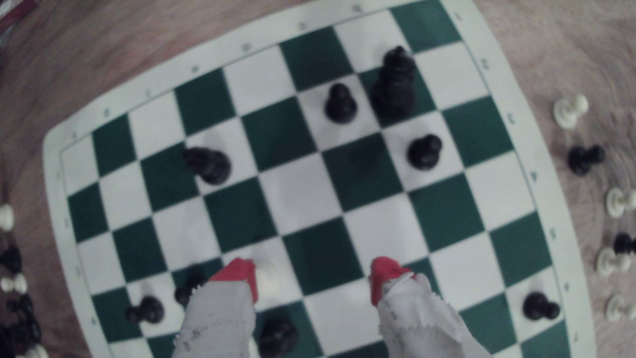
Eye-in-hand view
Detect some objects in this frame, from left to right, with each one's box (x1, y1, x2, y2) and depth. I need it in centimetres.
1. green and white chessboard: [44, 0, 596, 358]; 23.1 cm
2. black chess pawn: [125, 296, 165, 324]; 21.2 cm
3. black chess pawn: [175, 275, 206, 306]; 20.1 cm
4. black chess pawn: [183, 147, 231, 185]; 21.1 cm
5. white chess pawn: [255, 262, 279, 299]; 21.8 cm
6. black chess pawn: [325, 83, 358, 124]; 21.8 cm
7. black chess pawn: [371, 46, 416, 118]; 20.7 cm
8. black chess pawn: [407, 134, 443, 170]; 20.8 cm
9. black chess pawn: [523, 292, 560, 320]; 20.1 cm
10. white chess pawn: [553, 94, 589, 130]; 21.6 cm
11. black chess pawn: [568, 145, 605, 176]; 21.4 cm
12. white chess pawn: [596, 248, 631, 277]; 20.3 cm
13. white chess pawn: [606, 294, 636, 322]; 19.8 cm
14. white chess pawn: [606, 188, 636, 218]; 20.7 cm
15. black chess pawn: [613, 233, 634, 254]; 20.2 cm

